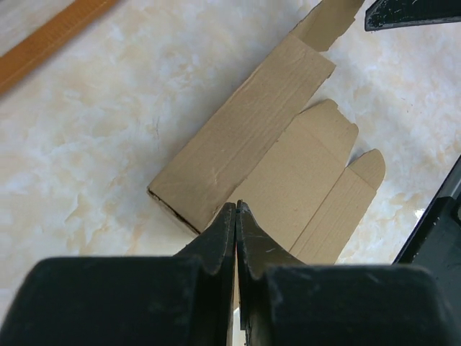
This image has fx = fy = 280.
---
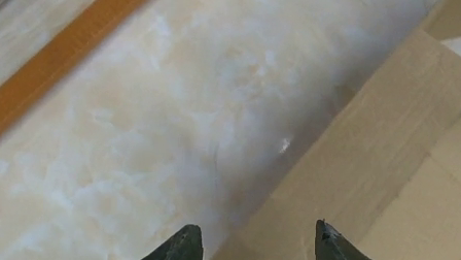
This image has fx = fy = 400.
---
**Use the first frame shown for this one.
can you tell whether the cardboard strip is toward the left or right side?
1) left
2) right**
1

